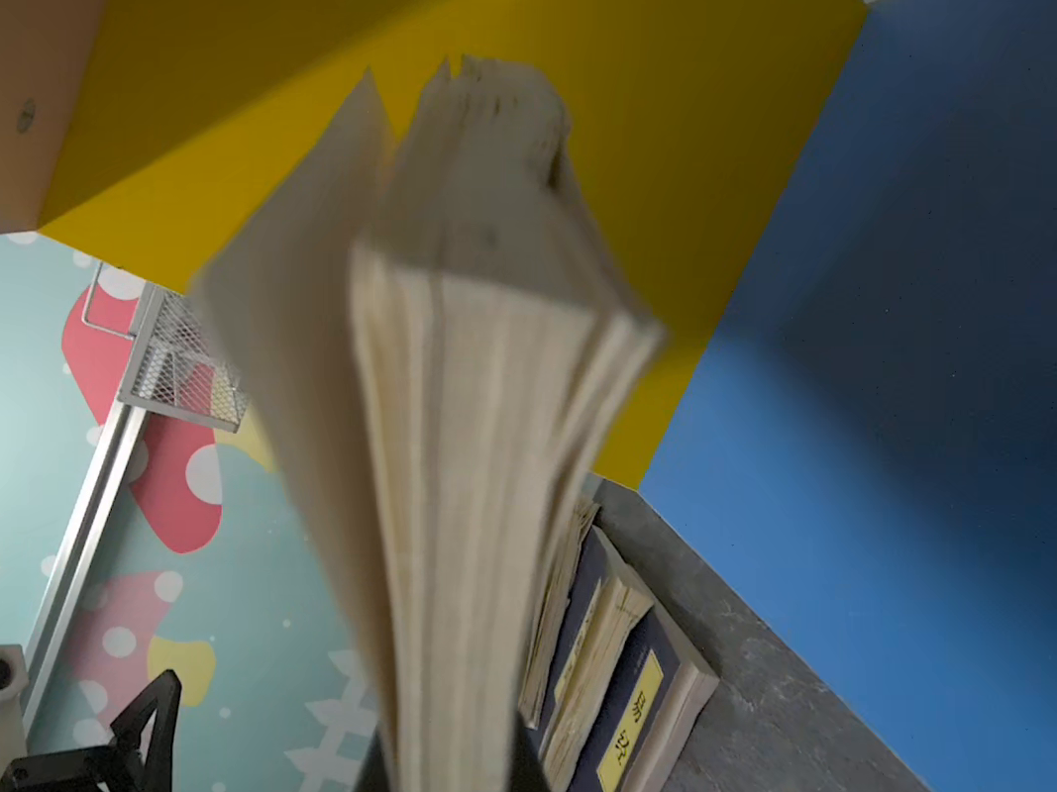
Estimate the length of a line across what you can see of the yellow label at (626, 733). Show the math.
Actual size: about 9.0 cm
Edge pixels: (602, 790), (657, 661)
Apparent size = sqrt((657 - 602)^2 + (790 - 661)^2) = 140 px
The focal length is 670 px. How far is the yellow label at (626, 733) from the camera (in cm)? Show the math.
Depth = focal length * actual size / apparent size = 670 * 9.0 / 140 = 43.1 cm
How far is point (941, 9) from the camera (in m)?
0.22
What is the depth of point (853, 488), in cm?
18.1
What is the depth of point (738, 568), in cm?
21.2
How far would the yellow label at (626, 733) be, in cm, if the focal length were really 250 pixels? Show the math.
Depth = focal length * actual size / apparent size = 250 * 9.0 / 140 = 16.1 cm
